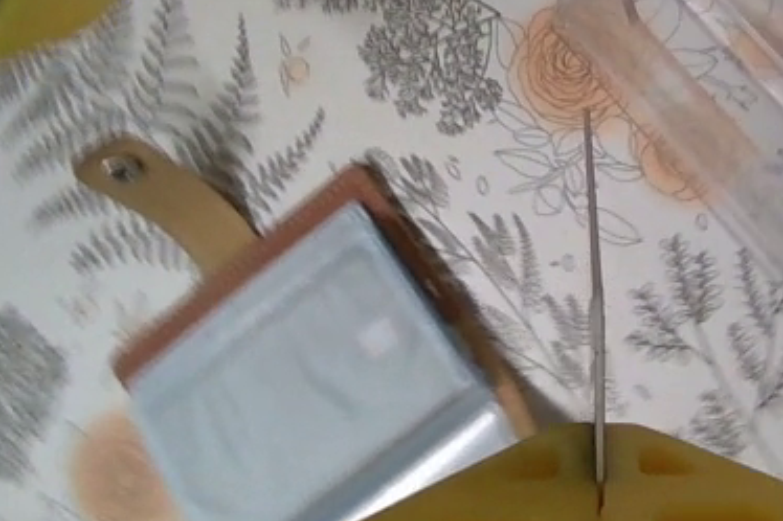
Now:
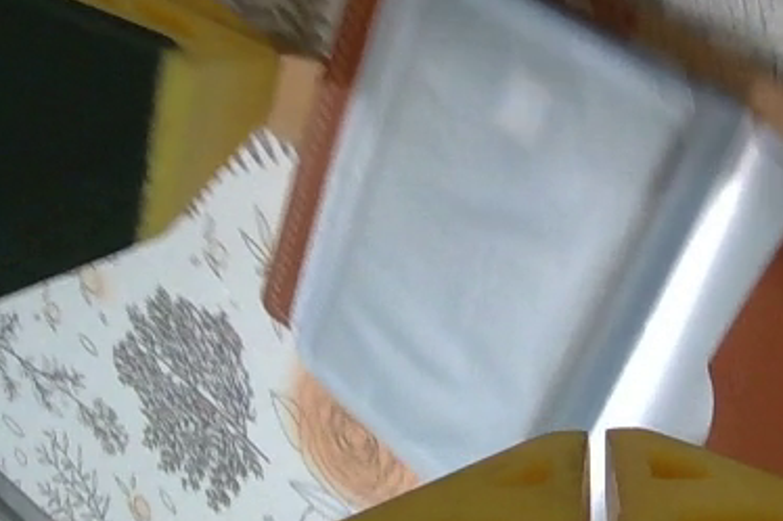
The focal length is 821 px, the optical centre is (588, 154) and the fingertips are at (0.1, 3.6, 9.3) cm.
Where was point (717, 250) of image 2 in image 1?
[440, 464]
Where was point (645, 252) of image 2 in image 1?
[404, 447]
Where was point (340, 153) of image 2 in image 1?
[239, 296]
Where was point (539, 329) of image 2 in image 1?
[321, 464]
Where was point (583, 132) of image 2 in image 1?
[406, 368]
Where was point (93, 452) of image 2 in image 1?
out of view
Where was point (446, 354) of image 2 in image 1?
[250, 454]
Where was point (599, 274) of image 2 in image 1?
[374, 448]
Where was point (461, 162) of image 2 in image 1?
[324, 349]
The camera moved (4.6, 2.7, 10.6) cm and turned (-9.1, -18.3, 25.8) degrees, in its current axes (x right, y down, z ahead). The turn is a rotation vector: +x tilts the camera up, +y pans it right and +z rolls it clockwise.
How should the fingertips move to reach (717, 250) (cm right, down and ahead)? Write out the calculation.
In image 1: (440, 464)
Lens distortion: small
With the camera's turn undone = (440, 464) rotated by (9.1, 18.3, -25.8) degrees = (815, 304)
Shift in x = 815 − 717 = 98 px
Pixels from centre = 815 − 588 = 227 px
Depth = (focal length × move right − pixels from centre × move ahead) / shift = (821 × 4.6 − 227 × 10.6) / 98 = (3776.6 − 2406.2) / 98 = 1370.4 / 98 = 14.0 cm
Right of the camera = (x − centre x) × depth / focal length = (717 − 588) × 14.0 / 821 = 2.2 cm
Down from the camera = (y − centre y) × depth / focal length = (250 − 154) × 14.0 / 821 = 1.6 cm
Offset = (right, down, depth) − fingertips = (2.2, 1.6, 14.0) − (0.1, 3.6, 9.3) = (2.1, -2.0, 4.7) cm
Between the fingers? no
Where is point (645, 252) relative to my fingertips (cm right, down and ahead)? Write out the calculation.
In image 1: (404, 447)
Lens distortion: small
With the camera's turn undone = (404, 447) rotated by (9.1, 18.3, -25.8) degrees = (775, 301)
Shift in x = 775 − 645 = 130 px
Pixels from centre = 775 − 588 = 187 px
Depth = (focal length × move right − pixels from centre × move ahead) / shift = (821 × 4.6 − 187 × 10.6) / 130 = (3776.6 − 1982.2) / 130 = 1794.4 / 130 = 13.8 cm
Right of the camera = (x − centre x) × depth / focal length = (645 − 588) × 13.8 / 821 = 1.0 cm
Down from the camera = (y − centre y) × depth / focal length = (252 − 154) × 13.8 / 821 = 1.6 cm
Offset = (right, down, depth) − fingertips = (1.0, 1.6, 13.8) − (0.1, 3.6, 9.3) = (0.9, -2.0, 4.5) cm
Between the fingers? no
